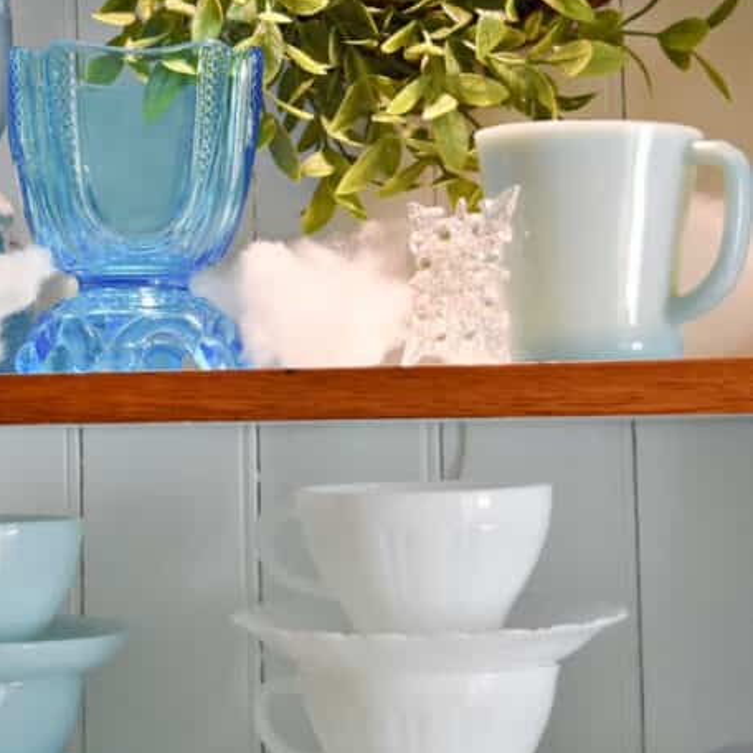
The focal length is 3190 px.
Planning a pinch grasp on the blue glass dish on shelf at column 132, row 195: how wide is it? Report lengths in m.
0.09 m

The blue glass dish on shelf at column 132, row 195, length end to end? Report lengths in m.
0.13 m

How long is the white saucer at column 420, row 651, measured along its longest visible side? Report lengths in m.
0.15 m

